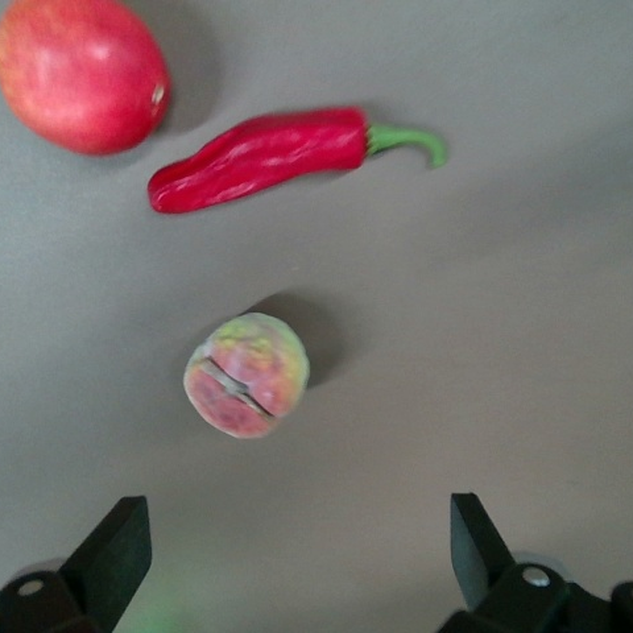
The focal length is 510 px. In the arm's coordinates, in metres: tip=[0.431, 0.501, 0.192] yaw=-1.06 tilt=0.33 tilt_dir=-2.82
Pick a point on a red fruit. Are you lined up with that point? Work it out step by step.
Red fruit: pixel (81, 66)
Spot straight below the gripper: (333, 287)
Gap right in the image ≈ -0.107 m
Gap up in the image ≈ 0.130 m
Image right, in the arm's axes = (cos(yaw), sin(yaw)) = (cos(-1.06), sin(-1.06)) = (0.489, -0.872)
Image up, in the arm's axes = (-sin(yaw), cos(yaw)) = (0.872, 0.489)
Move = gap right * image right + gap up * image up = -0.107 * (0.489, -0.872) + 0.130 * (0.872, 0.489) = (0.061, 0.157) m
Target = tip + move = (0.431, 0.501) + (0.061, 0.157) = (0.492, 0.658) m
Length of the move = sqrt(0.061^2 + 0.157^2) = 0.168 m
Lined up (within 0.02 m)? 0.168 >= 0.02, so no
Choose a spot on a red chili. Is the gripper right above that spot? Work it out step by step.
Red chili: pixel (273, 148)
Spot straight below the gripper: (333, 287)
Gap right in the image ≈ -0.028 m
Gap up in the image ≈ 0.091 m
Image right, in the arm's axes = (cos(yaw), sin(yaw)) = (cos(-1.06), sin(-1.06)) = (0.489, -0.872)
Image up, in the arm's axes = (-sin(yaw), cos(yaw)) = (0.872, 0.489)
Move = gap right * image right + gap up * image up = -0.028 * (0.489, -0.872) + 0.091 * (0.872, 0.489) = (0.066, 0.069) m
Target = tip + move = (0.431, 0.501) + (0.066, 0.069) = (0.497, 0.570) m
Length of the move = sqrt(0.066^2 + 0.069^2) = 0.095 m
Lined up (within 0.02 m)? 0.095 >= 0.02, so no
